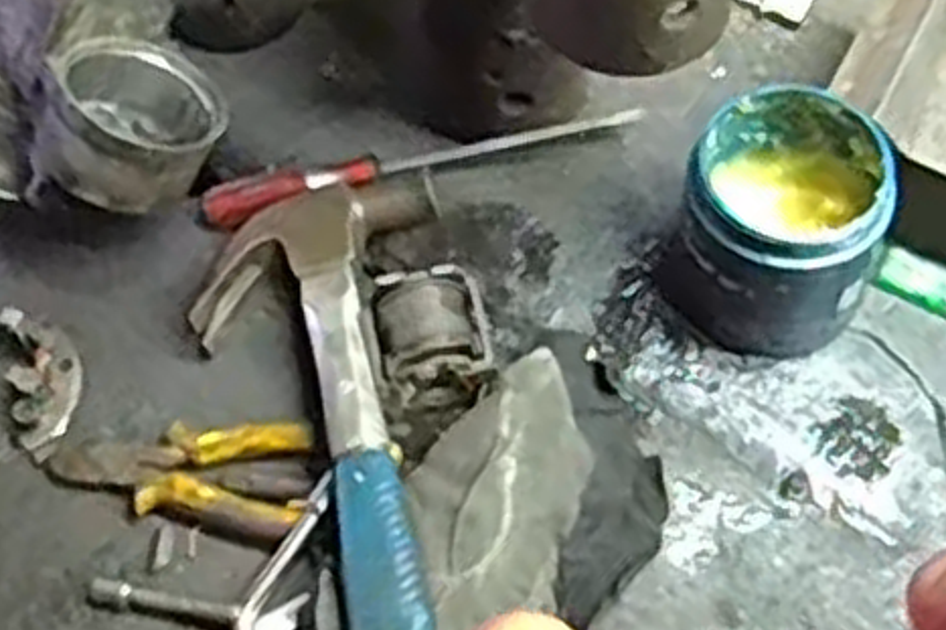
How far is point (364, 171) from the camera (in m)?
0.694
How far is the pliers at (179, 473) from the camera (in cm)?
61.7
